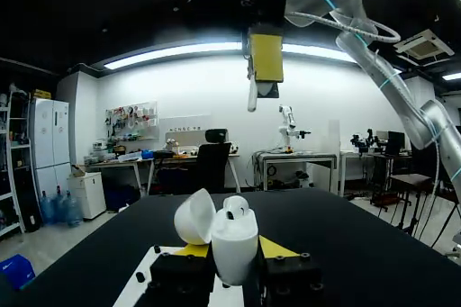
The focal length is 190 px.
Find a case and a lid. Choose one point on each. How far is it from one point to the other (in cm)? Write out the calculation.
Case: pixel (231, 246), depth: about 9.9 cm
Lid: pixel (194, 216), depth: about 10.8 cm
Gap across the image: about 2.6 cm
Depth gap = 10.8 - 9.9 = 0.9 cm
Straight-line distance = sqrt(gap across the image^2 + depth gap^2) = sqrt(2.6^2 + 0.9^2) = 2.8 cm
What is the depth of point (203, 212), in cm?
11.4
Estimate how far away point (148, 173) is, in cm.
286.7
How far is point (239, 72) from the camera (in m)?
2.97
